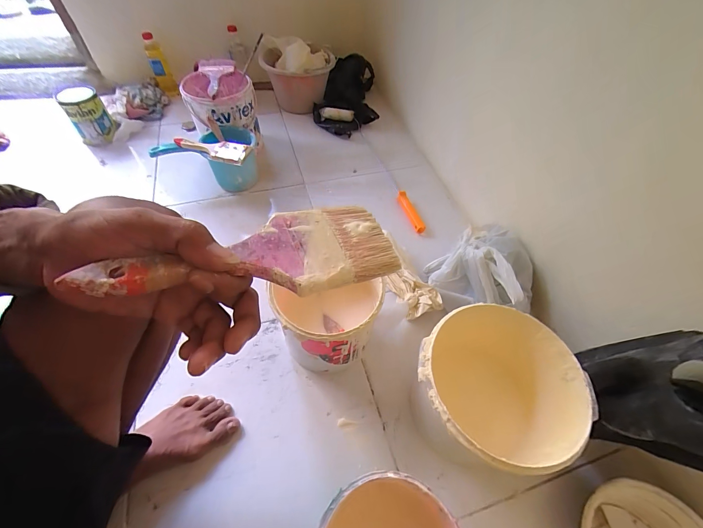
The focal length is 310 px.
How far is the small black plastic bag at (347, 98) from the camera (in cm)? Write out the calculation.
Opposite edges: (350, 53), (349, 137)
True size ~ 28.7 cm
Size in the image = sqrt((350 - 349)**2 + (137 - 53)**2) = 84 px
Depth = focal length * true size / size in the image = 310 * 28.7 / 84 = 105.9 cm
